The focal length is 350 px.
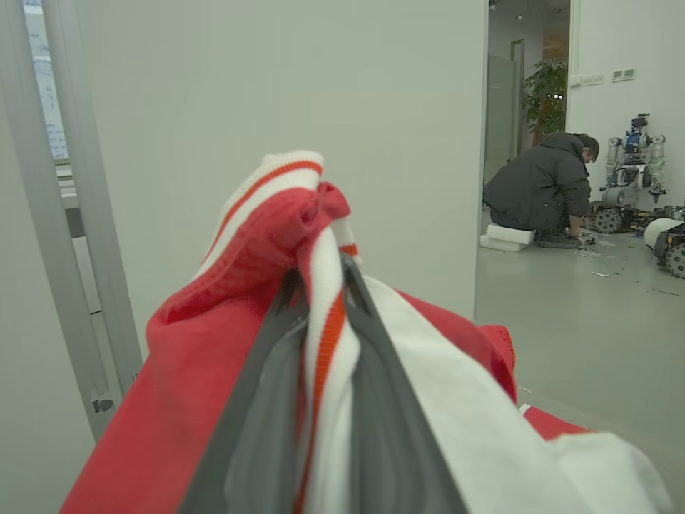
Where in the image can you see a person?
[543,189]

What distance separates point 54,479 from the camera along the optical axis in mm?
423

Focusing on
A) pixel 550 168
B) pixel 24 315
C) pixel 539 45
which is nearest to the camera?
pixel 24 315

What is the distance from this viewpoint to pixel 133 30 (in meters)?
0.38

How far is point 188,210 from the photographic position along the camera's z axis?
49.0 centimetres

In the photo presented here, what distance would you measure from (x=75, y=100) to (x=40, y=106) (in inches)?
1.55

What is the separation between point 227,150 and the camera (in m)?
0.49

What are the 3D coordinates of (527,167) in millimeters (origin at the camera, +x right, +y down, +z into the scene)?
(1399, -683, 2737)

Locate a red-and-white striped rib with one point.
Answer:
(327,348)

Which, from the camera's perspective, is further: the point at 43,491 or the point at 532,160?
the point at 532,160

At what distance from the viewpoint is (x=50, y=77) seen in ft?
1.20

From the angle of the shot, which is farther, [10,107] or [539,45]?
[539,45]

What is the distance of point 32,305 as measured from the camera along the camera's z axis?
383mm

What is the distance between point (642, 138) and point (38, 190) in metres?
4.02

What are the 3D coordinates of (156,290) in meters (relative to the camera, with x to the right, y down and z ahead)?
(-0.267, 0.048, 0.481)

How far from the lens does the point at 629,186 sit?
3.12 m

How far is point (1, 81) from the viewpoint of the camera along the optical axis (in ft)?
1.10

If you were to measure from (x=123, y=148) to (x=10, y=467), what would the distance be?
431 mm

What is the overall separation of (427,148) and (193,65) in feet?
1.32
